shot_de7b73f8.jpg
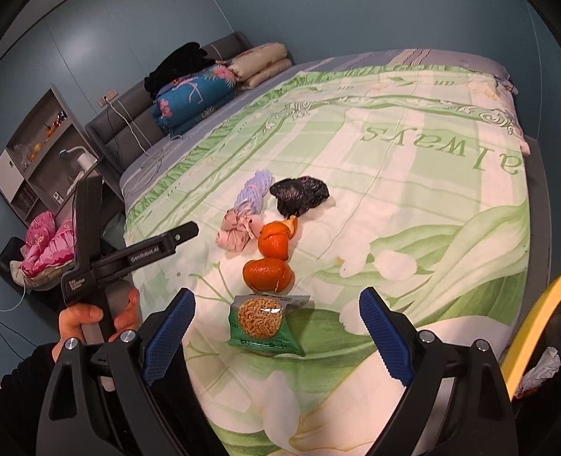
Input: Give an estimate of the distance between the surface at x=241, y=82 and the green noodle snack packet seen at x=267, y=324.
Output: From the surface at x=241, y=82 to the green noodle snack packet seen at x=267, y=324 it is 72.6 inches.
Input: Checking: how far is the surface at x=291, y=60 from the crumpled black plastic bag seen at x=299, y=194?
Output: Between the surface at x=291, y=60 and the crumpled black plastic bag seen at x=299, y=194, the distance is 82.1 inches.
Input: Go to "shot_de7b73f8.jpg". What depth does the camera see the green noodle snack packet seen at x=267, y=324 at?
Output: Measured from the camera, the green noodle snack packet seen at x=267, y=324 is 8.0 inches away.
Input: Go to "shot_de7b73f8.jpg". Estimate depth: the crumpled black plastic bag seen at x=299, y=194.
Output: The range from the camera to the crumpled black plastic bag seen at x=299, y=194 is 12.5 inches.
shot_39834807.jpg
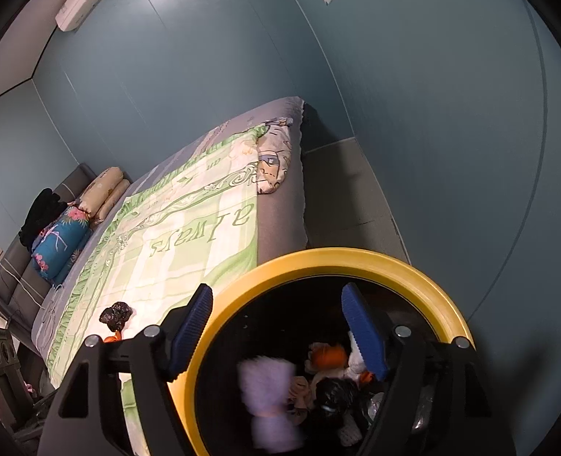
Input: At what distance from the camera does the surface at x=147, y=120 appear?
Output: The surface at x=147, y=120 appears at a camera distance of 59.2 inches.
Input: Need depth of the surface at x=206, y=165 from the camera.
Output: From where the picture was taken, the surface at x=206, y=165 is about 30.9 inches away.
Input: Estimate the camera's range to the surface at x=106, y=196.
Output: The surface at x=106, y=196 lies at roughly 62.1 inches from the camera.
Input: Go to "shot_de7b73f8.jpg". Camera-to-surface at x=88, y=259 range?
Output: The distance from the camera to the surface at x=88, y=259 is 5.6 inches.
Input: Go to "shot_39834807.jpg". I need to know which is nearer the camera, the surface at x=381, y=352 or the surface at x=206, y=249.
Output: Comparing the surface at x=381, y=352 and the surface at x=206, y=249, the smaller distance from the camera belongs to the surface at x=381, y=352.
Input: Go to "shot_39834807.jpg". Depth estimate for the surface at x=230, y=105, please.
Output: The camera is separated from the surface at x=230, y=105 by 56.5 inches.
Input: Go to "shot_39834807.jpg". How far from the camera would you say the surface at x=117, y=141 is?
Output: The camera sees the surface at x=117, y=141 at a depth of 64.2 inches.
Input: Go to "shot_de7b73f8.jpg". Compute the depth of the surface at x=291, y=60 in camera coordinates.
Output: The distance between the lens and the surface at x=291, y=60 is 67.2 inches.
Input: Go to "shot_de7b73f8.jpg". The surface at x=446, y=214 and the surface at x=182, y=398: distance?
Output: distance from the surface at x=446, y=214 to the surface at x=182, y=398 is roughly 15.8 inches
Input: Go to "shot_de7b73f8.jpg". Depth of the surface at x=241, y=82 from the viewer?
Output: From where the picture was taken, the surface at x=241, y=82 is about 59.6 inches away.
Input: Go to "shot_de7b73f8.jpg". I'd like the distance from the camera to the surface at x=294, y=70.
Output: Relative to the camera, the surface at x=294, y=70 sits at a depth of 57.1 inches.
